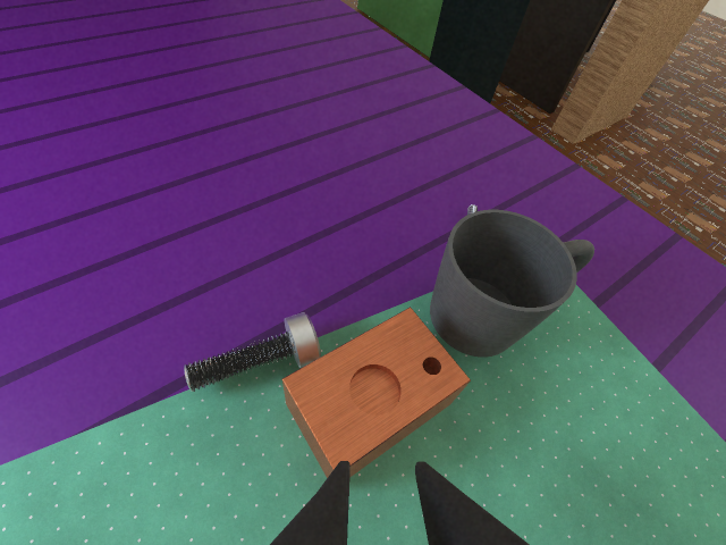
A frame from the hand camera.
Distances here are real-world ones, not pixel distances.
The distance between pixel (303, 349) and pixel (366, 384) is 42 millimeters.
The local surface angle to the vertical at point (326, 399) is 90 degrees.
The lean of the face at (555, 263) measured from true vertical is 3 degrees.
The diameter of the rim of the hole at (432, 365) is 10 millimeters.
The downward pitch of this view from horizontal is 53 degrees.
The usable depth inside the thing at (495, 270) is 62 millimeters.
